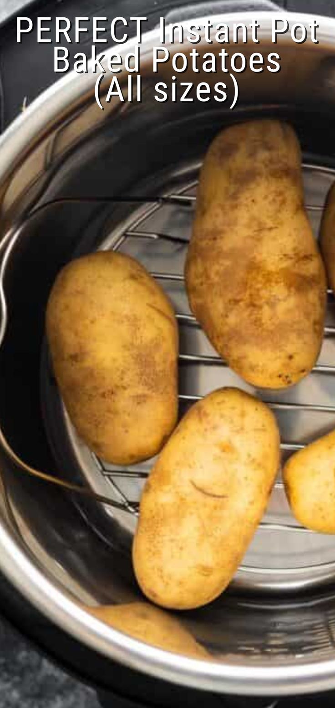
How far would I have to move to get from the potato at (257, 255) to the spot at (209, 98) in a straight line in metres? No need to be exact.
0.09 m
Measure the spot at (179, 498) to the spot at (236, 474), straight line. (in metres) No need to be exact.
0.03 m
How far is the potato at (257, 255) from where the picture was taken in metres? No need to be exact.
0.63 m
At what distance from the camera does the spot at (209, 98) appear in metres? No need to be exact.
0.66 m
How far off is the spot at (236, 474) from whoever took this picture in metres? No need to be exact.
0.62 m
